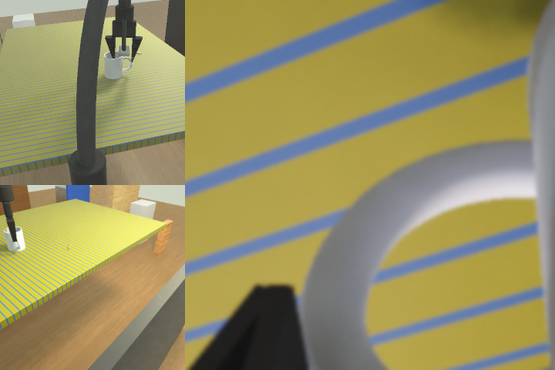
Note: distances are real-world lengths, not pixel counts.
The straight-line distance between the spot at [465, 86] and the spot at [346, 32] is 2.5 cm.
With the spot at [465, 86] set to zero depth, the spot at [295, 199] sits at 2.3 cm.
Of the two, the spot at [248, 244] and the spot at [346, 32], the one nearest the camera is the spot at [346, 32].
